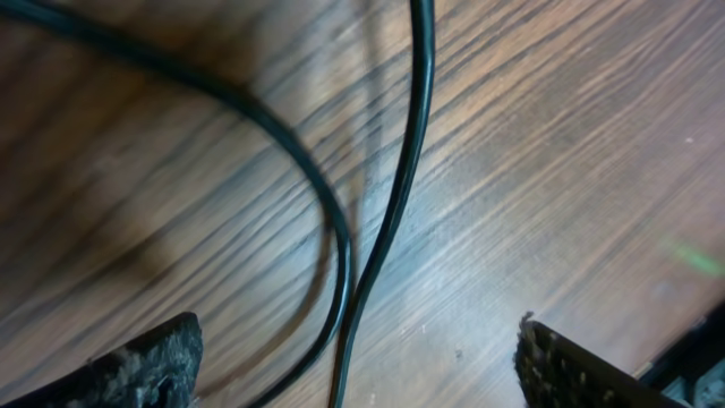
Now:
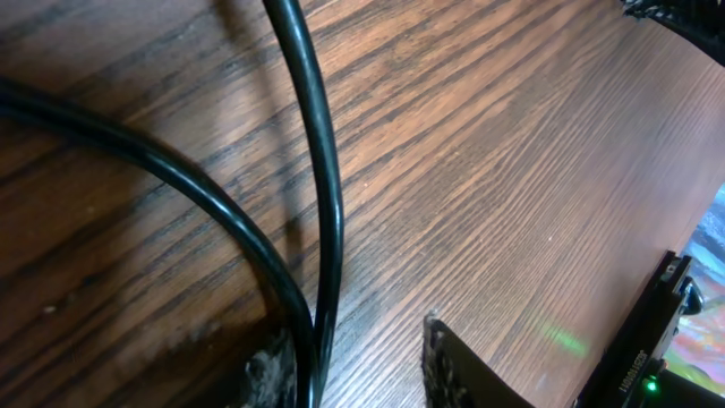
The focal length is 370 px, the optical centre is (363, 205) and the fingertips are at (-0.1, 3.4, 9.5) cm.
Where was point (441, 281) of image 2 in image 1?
[561, 170]
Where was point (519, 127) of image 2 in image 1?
[664, 17]
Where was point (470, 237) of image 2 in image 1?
[595, 131]
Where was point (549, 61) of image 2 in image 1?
out of view
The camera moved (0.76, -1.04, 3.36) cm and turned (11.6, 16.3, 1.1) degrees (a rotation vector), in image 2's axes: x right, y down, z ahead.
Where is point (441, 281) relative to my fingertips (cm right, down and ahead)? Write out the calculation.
In image 1: (561, 170)
Lens distortion: small
Without the rotation = (561, 170) rotated by (-11.6, -16.3, -1.1) degrees = (441, 243)
Parallax in y = 243 - 281 = -38 px
Pixels from centre = 243 - 205 = 38 px
Depth = (focal length * move down - pixels from centre * move ahead) / parallax = (370 * (-1.04) - 38 * 3.36) / (-38) = (-384.8 - 127.68) / (-38) = -512.48 / (-38) = 13.5 cm
Right of the camera = (x - centre x) * depth / focal length = (441 - 363) * 13.5 / 370 = 2.8 cm
Down from the camera = (y - centre y) * depth / focal length = (281 - 205) * 13.5 / 370 = 2.8 cm
From the fingertips = (right, down, depth) - fingertips = (2.8, 2.8, 13.5) - (-0.1, 3.4, 9.5) = (2.9, -0.6, 4.0) cm
Is that point where the fingertips would close? no
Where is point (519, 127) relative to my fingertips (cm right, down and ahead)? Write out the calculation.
In image 1: (664, 17)
Lens distortion: small, but the point shifts too little to triangulate reliably
Depth ≈ 13.7 cm
Right of the camera = (x - centre x) * depth / focal length = (519 - 363) * 13.7 / 370 = 5.8 cm
Down from the camera = (y - centre y) * depth / focal length = (127 - 205) * 13.7 / 370 = -2.9 cm
From the fingertips = (right, down, depth) - fingertips = (5.8, -2.9, 13.7) - (-0.1, 3.4, 9.5) = (5.9, -6.3, 4.2) cm
Is that point where the fingertips would close? no
